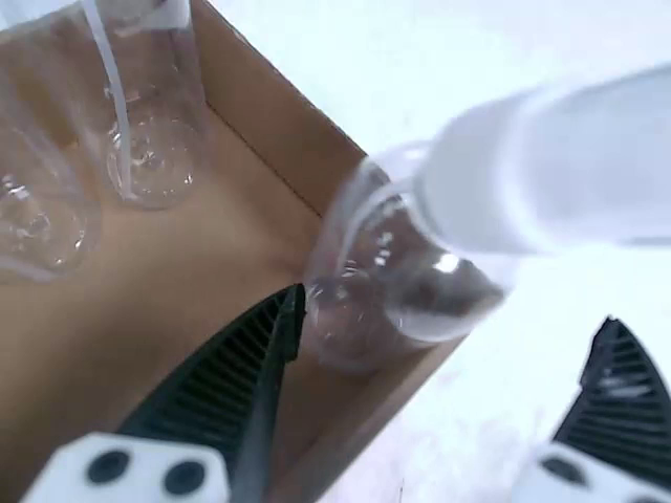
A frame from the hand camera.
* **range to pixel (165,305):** 184 mm
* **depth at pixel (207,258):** 193 mm
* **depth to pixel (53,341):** 174 mm
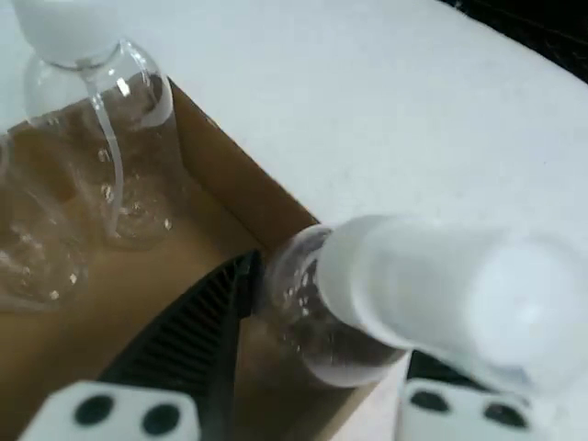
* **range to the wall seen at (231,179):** 169 mm
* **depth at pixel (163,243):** 181 mm
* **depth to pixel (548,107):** 237 mm
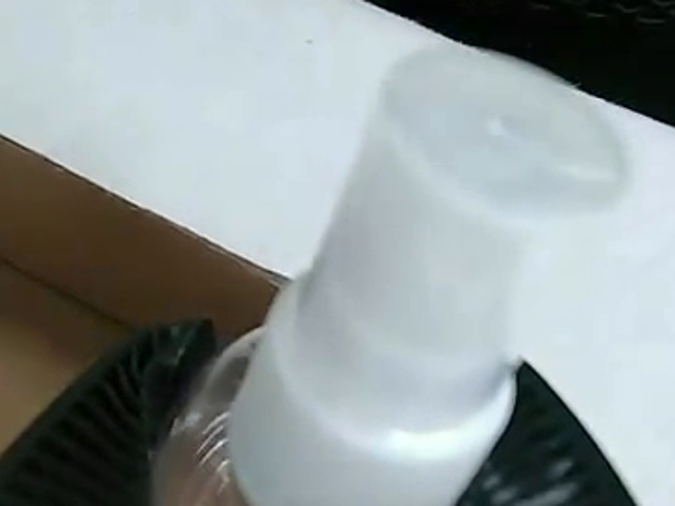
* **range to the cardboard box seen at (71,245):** 186 mm
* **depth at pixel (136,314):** 194 mm
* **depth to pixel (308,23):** 255 mm
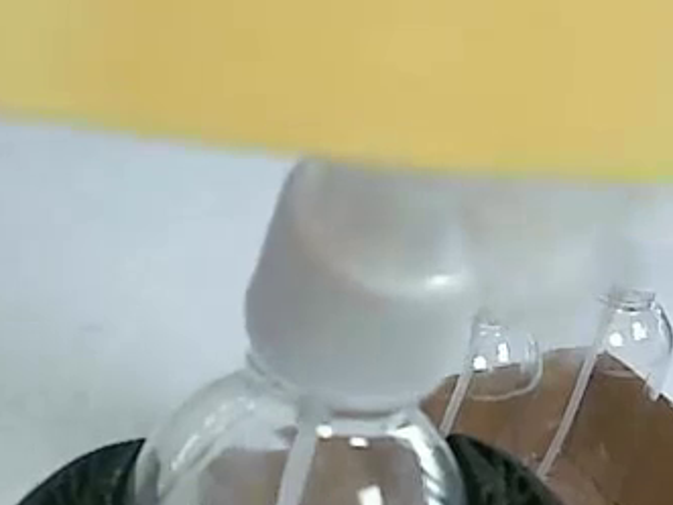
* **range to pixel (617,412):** 312 mm
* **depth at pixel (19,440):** 353 mm
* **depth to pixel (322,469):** 106 mm
